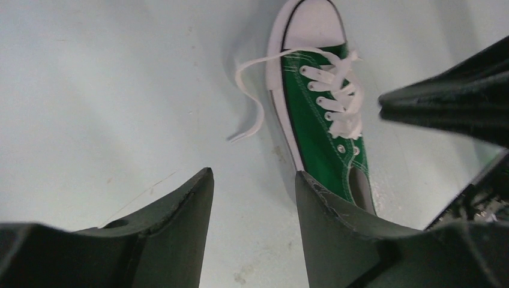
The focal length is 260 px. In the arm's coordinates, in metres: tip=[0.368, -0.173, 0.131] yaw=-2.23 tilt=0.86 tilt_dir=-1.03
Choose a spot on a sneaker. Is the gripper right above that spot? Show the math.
Sneaker: at (313, 86)
Going straight down, the gripper lands at: (206, 150)
Offset right in the image ~ 0.096 m
Offset up in the image ~ 0.063 m
Image right, in the arm's axes = (cos(yaw), sin(yaw)) = (cos(-2.23), sin(-2.23)) = (-0.612, -0.790)
Image up, in the arm's axes = (-sin(yaw), cos(yaw)) = (0.790, -0.612)
Move = offset right * image right + offset up * image up = 0.096 * (-0.612, -0.790) + 0.063 * (0.790, -0.612) = (-0.009, -0.114) m
New position = tip + move = (0.368, -0.173) + (-0.009, -0.114) = (0.359, -0.287) m
Distance to move = sqrt((-0.009)**2 + (-0.114)**2) = 0.114 m
Lined up (within 0.02 m)? 0.114 >= 0.02, so no
